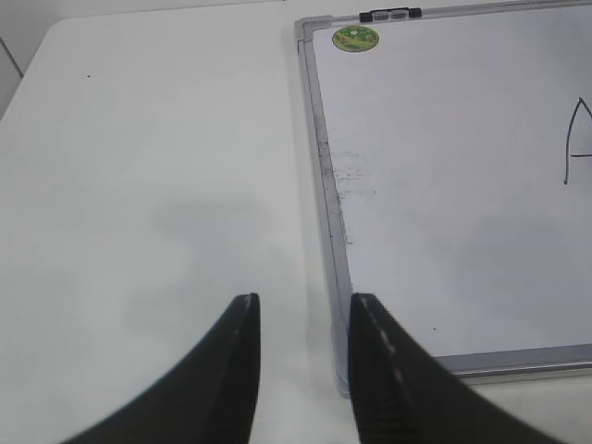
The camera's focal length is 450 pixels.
the surface at [325, 412] depth (from camera)	289 millimeters
the surface at [483, 88] compared to the surface at [80, 230], nearer	the surface at [80, 230]
the surface at [163, 144] range from camera	459 millimeters
the surface at [79, 155] / the surface at [238, 358] distance	427 millimeters
more distant: the surface at [376, 207] or the surface at [238, 358]	the surface at [376, 207]
range the surface at [163, 144] to the surface at [483, 88]	339 millimeters
range the surface at [80, 230] to the surface at [376, 207]	254 millimeters
